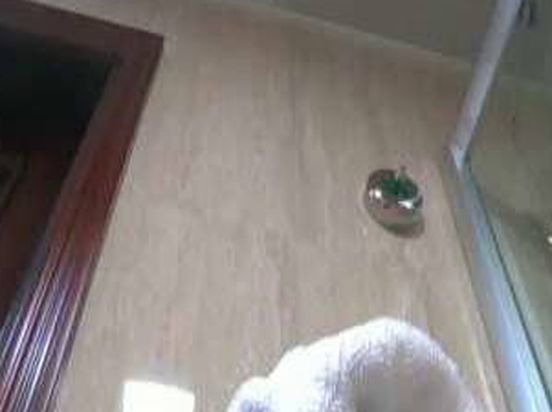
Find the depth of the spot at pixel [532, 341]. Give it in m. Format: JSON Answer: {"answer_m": 0.739}
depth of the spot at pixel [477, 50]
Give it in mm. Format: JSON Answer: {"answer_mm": 1286}
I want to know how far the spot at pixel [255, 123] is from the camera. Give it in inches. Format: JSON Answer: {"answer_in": 39.2}
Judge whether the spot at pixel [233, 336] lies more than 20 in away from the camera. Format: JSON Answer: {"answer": true}
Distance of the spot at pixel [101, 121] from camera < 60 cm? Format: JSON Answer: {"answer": false}
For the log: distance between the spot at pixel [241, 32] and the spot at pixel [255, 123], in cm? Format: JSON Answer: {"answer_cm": 26.3}
